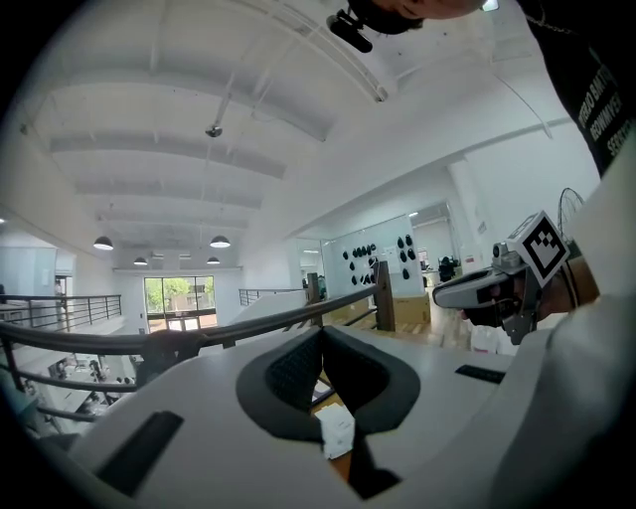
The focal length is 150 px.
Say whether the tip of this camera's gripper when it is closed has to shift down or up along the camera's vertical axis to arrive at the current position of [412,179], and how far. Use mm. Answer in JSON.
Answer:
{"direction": "up", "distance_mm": 923}

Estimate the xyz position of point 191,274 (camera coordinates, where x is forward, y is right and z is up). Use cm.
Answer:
(456.9, -479.7, -81.6)

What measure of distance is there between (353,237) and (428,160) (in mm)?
3113

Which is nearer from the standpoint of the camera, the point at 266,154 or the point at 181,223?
the point at 266,154

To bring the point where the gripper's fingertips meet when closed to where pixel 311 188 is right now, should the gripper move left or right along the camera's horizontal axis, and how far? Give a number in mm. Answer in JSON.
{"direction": "left", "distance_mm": 157}

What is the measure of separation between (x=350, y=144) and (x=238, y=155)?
7.336 ft

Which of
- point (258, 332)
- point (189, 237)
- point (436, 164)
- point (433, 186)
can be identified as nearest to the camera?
point (258, 332)

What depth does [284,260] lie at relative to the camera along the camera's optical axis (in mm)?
3612

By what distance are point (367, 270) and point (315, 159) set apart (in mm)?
2934

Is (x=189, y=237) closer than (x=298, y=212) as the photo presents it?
No

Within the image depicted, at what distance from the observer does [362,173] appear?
5.919ft

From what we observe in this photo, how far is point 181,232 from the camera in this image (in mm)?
4189

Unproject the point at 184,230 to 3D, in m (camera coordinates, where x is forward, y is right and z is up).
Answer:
(4.167, -4.737, 0.804)

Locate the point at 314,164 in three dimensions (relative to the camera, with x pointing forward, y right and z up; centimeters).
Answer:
(252.7, -9.8, 163.4)

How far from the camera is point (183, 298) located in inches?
174.65

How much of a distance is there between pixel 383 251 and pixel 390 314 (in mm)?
2257

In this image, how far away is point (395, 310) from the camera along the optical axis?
9.308ft

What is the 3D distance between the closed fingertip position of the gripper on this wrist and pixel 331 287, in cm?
449.4

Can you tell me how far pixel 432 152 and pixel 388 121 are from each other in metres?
0.797

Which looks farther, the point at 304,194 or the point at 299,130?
the point at 304,194

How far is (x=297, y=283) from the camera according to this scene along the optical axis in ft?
11.958

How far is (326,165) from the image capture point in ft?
7.522

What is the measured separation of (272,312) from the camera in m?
2.199

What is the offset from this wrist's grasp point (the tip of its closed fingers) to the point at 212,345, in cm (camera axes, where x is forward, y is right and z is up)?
(40.7, -48.4, -35.6)

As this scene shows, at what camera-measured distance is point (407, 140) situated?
52.19 inches

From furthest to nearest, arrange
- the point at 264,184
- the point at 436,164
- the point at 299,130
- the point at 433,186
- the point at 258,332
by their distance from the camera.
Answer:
the point at 264,184 → the point at 433,186 → the point at 299,130 → the point at 436,164 → the point at 258,332

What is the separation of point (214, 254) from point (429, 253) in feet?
28.076
